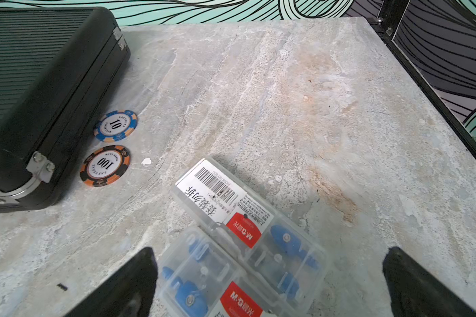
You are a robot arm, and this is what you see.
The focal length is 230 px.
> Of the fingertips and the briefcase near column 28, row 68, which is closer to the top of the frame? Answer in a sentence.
The briefcase near column 28, row 68 is closer to the top edge than the fingertips.
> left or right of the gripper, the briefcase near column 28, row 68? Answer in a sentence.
To grasp the briefcase, the jaws have to slide left.
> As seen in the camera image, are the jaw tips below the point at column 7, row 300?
No.
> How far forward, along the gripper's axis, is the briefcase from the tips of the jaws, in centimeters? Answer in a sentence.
Along the tool axis, the briefcase sits beyond the tool tip by 14 centimeters.
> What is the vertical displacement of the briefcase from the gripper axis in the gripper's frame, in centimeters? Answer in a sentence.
The up/down offset of the briefcase from the tool axis, in the end effector's frame, is 4 centimeters up.
